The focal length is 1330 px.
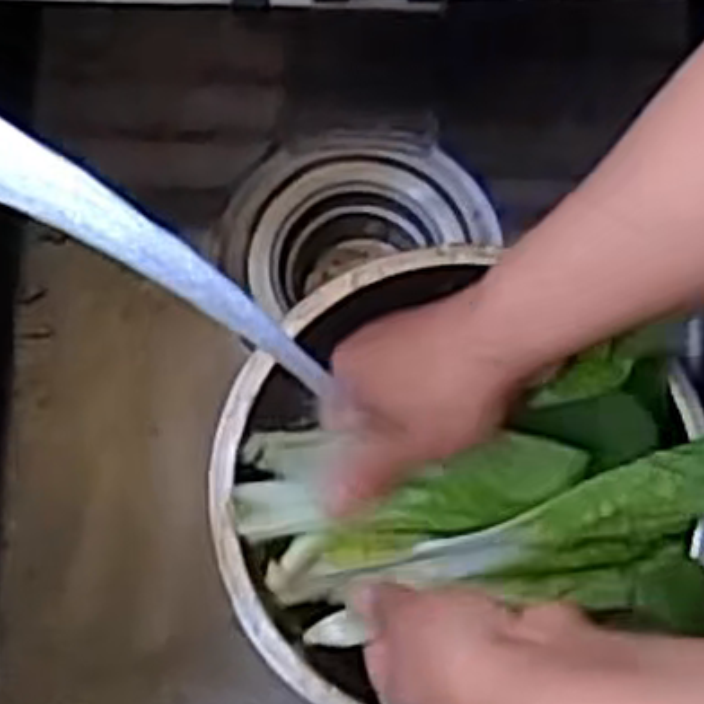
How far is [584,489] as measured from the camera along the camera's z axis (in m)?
0.549

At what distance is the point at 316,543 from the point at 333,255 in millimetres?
198

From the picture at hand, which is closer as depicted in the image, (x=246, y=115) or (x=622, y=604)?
(x=622, y=604)

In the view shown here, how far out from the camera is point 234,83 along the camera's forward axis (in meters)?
0.806

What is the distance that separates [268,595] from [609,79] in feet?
1.347

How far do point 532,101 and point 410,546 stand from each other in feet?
1.187

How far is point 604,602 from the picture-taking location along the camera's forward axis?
55.5 cm

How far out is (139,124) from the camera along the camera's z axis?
80.0 centimetres

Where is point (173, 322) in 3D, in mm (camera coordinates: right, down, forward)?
(-89, -15, 670)

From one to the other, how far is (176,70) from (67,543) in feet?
1.016

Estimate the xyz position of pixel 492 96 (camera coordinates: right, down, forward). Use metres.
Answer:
(0.087, -0.158, 0.818)

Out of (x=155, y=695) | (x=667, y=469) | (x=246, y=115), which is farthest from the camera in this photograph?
(x=246, y=115)

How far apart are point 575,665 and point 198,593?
0.231 meters

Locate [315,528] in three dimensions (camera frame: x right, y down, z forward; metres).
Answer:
(-0.015, 0.075, 0.565)

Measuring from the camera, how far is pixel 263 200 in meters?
0.680

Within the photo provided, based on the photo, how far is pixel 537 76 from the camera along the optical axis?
81.4 cm

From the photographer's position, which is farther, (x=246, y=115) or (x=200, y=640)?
(x=246, y=115)

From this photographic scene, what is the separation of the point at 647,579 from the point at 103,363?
27.9 cm

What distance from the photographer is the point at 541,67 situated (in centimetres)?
81.2

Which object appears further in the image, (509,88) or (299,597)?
(509,88)

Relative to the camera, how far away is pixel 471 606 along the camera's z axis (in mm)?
504

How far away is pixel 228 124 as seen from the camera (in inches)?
31.75

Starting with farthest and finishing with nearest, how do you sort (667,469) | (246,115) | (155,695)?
1. (246,115)
2. (155,695)
3. (667,469)
